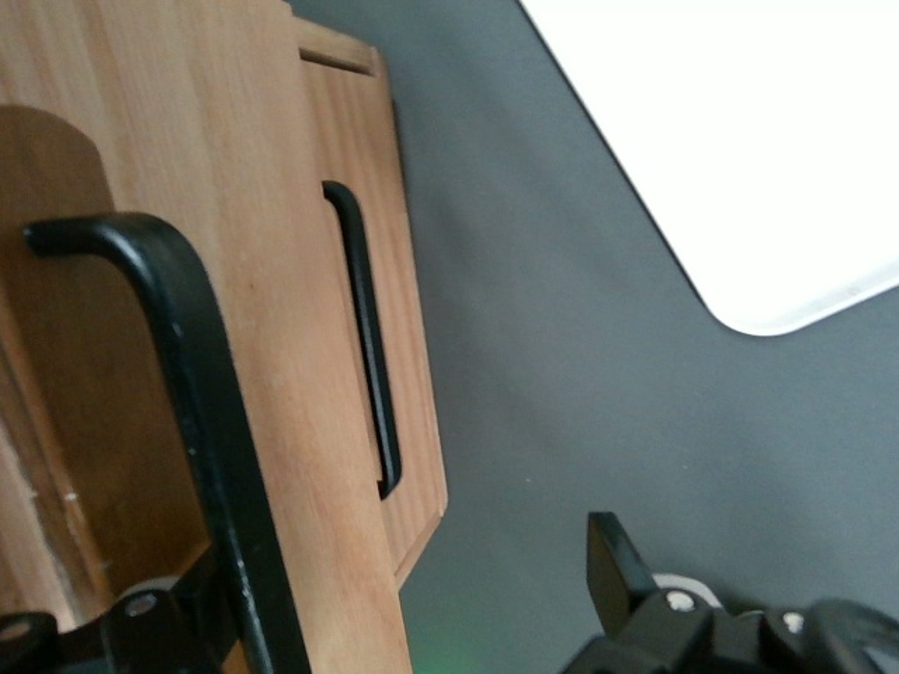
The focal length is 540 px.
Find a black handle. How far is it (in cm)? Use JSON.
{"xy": [339, 193], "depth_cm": 25.1}
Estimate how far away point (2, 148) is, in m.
0.114
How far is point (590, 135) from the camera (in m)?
0.323
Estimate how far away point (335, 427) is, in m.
0.191
